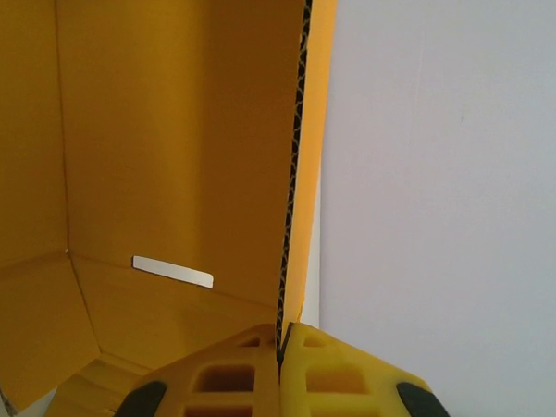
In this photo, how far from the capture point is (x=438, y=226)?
18.81 inches

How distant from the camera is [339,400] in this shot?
0.059 meters

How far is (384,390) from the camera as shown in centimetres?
6.1

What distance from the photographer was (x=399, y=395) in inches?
2.36

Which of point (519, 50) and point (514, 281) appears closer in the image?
point (519, 50)

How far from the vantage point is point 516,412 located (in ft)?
1.744

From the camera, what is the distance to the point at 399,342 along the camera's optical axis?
57.8cm

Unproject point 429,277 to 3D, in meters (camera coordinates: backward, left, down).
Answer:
(-0.512, -0.217, 0.099)

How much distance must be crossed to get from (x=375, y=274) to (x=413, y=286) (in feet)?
0.189

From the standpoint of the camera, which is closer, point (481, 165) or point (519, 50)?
point (519, 50)

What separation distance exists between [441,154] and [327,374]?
0.430 meters

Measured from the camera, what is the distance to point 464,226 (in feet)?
1.521

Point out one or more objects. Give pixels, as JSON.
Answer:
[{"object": "upright wall", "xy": [168, 127]}]

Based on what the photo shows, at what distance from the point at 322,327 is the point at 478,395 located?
0.260m

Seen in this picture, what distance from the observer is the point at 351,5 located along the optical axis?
421mm

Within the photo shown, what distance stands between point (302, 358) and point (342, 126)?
0.439m

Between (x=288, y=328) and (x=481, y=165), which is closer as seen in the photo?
(x=288, y=328)

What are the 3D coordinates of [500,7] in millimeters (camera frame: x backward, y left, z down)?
(-366, -228, -206)
